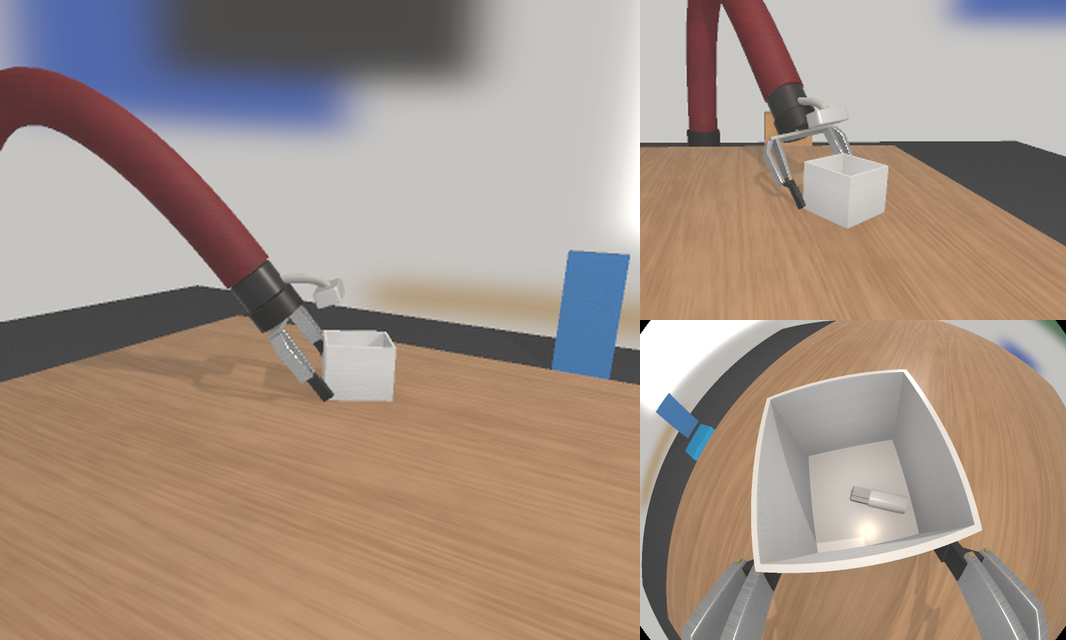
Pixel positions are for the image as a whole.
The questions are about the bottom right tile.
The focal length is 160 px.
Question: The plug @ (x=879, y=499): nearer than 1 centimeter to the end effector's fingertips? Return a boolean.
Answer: false

